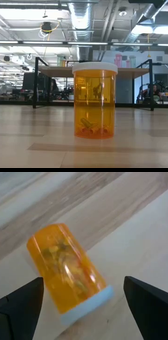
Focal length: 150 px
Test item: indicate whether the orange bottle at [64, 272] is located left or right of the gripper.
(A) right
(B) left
(B)

